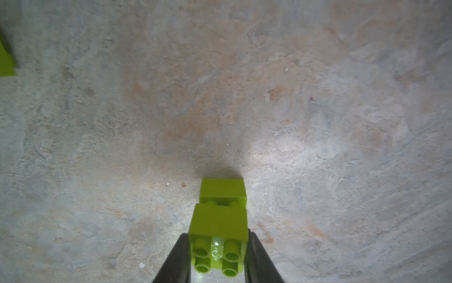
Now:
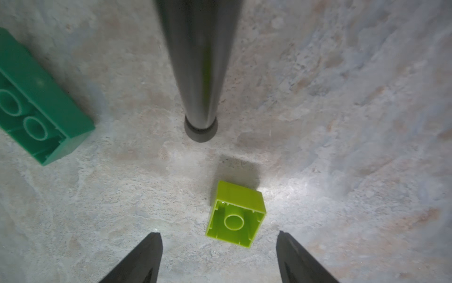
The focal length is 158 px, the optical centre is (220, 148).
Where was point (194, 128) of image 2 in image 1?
moved
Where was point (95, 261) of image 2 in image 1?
out of view
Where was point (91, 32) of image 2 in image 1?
out of view
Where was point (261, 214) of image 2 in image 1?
moved
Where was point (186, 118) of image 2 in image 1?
moved
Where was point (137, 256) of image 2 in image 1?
on the gripper
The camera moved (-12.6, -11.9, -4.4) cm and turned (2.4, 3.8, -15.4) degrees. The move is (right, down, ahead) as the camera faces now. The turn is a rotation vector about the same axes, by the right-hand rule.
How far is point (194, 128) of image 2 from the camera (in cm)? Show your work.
Match in image 1: it moved, so can't triangulate
Depth by eye: about 9.4 cm
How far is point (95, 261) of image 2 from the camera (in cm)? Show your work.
Match in image 1: out of view, so can't triangulate
Depth by eye: about 16.1 cm
